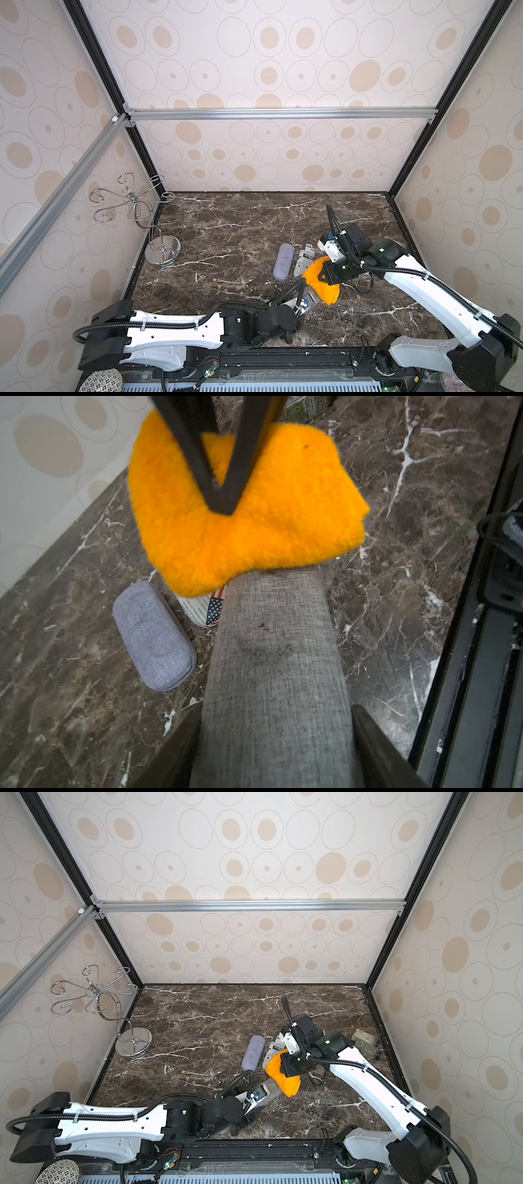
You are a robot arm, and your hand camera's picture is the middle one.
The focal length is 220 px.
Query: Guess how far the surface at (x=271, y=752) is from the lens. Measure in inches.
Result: 2.9 inches
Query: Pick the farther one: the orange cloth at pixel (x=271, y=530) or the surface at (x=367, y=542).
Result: The surface at (x=367, y=542)
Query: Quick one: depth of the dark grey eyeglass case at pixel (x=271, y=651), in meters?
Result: 0.096 meters
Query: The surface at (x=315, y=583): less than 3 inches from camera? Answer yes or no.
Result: No
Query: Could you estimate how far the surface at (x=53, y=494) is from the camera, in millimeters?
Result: 526 millimeters
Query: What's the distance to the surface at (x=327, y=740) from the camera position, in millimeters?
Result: 75 millimeters
